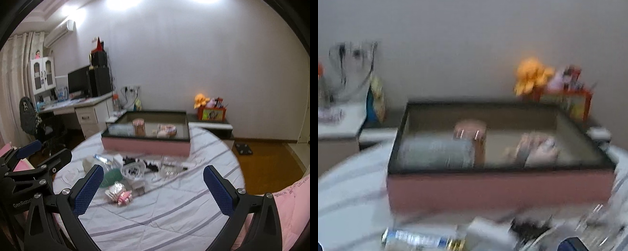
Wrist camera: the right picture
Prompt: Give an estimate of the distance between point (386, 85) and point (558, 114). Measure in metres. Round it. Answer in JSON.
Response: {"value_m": 1.1}

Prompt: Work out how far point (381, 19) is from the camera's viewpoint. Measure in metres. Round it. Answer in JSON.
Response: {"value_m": 1.3}

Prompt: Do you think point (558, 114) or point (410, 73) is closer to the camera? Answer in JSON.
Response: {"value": "point (558, 114)"}

